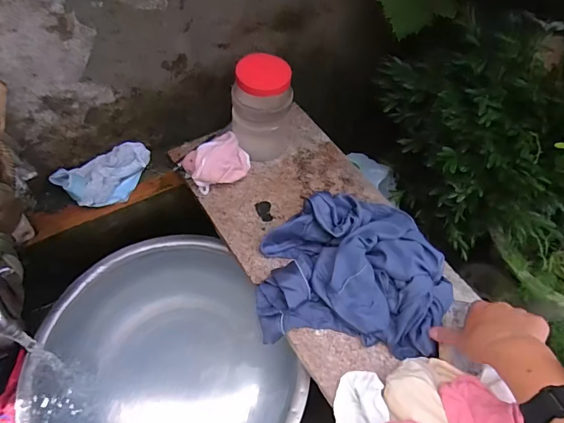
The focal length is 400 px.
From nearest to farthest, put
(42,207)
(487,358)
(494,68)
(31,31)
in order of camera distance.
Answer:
1. (487,358)
2. (31,31)
3. (494,68)
4. (42,207)

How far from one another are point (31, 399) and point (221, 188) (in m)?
0.439

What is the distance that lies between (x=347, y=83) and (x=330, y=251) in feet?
2.161

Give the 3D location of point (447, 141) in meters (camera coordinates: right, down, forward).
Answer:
(0.280, -0.119, 0.683)

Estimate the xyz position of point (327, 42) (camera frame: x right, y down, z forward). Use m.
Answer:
(0.089, -0.328, 0.782)

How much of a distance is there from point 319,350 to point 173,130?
1.571ft

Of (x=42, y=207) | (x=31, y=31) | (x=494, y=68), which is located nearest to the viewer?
(x=31, y=31)

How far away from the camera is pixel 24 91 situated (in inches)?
22.22

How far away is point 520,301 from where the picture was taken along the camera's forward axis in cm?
74.6

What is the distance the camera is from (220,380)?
2.357ft

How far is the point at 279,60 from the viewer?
63.7 cm

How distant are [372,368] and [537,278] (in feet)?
1.379

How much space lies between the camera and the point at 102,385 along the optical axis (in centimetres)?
64.2

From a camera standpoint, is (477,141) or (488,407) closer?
(488,407)

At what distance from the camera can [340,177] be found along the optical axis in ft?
2.470

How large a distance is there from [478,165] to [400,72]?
20.7cm

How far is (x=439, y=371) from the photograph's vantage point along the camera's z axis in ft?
1.706

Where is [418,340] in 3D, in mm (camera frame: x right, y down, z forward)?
(190, 179, 559)

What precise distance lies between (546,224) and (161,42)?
68.0cm

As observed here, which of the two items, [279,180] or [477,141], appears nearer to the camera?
[477,141]

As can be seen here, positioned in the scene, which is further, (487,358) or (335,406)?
(335,406)

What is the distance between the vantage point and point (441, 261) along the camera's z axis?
1.949 ft

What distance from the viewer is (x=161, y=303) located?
2.520ft
